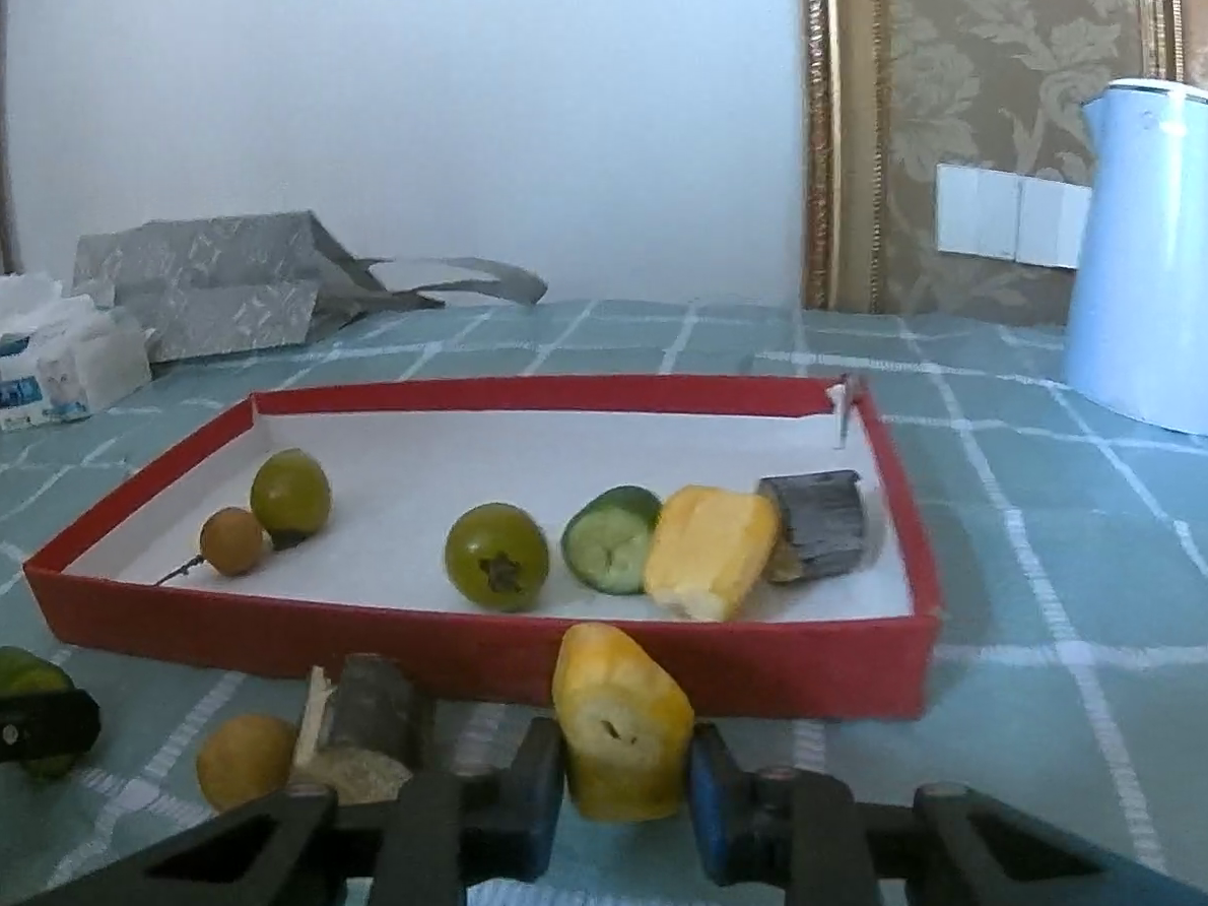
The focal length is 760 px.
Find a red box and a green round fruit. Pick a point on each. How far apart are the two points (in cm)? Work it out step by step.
Red box: at (868, 663), depth ≈ 18.5 cm
Green round fruit: at (495, 554), depth ≈ 22.9 cm
Offset across the image ≈ 10.5 cm
Depth offset = 22.9 − 18.5 = 4.4 cm
Distance = √(offset across the image² + depth offset²) = √(10.5² + 4.4²) = 11.4 cm
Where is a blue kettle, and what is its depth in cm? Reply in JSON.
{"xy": [1172, 333], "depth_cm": 37.6}
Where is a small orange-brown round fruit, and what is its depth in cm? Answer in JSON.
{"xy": [230, 539], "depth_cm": 26.0}
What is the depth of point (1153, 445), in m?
0.371
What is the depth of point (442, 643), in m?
0.196
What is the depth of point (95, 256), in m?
0.553
